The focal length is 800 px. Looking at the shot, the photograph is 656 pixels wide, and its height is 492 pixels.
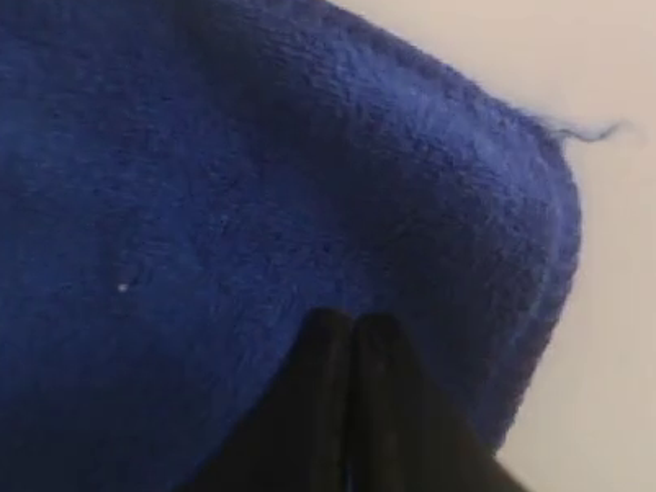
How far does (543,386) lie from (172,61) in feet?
0.31

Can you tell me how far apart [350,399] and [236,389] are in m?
0.05

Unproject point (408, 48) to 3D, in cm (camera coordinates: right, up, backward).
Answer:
(1.4, 3.5, -14.0)

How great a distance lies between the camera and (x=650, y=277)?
6.28 inches

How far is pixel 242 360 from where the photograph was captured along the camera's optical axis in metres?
0.14

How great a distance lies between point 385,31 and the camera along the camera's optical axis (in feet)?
0.46

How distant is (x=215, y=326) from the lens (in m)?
0.14

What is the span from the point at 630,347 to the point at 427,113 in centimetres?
6.4

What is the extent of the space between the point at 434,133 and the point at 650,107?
0.05 metres

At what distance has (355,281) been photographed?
0.15 m

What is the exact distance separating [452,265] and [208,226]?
0.04 m

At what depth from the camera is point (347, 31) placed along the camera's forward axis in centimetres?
13.7

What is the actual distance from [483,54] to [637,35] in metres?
0.03

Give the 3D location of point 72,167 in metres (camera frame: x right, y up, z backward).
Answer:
(-0.043, 0.013, -0.136)

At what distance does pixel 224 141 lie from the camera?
0.14 m

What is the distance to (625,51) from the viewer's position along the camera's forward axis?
15.0 cm

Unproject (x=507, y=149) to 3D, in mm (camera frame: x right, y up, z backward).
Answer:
(33, 17, -144)

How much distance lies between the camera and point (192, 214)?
14.0 cm
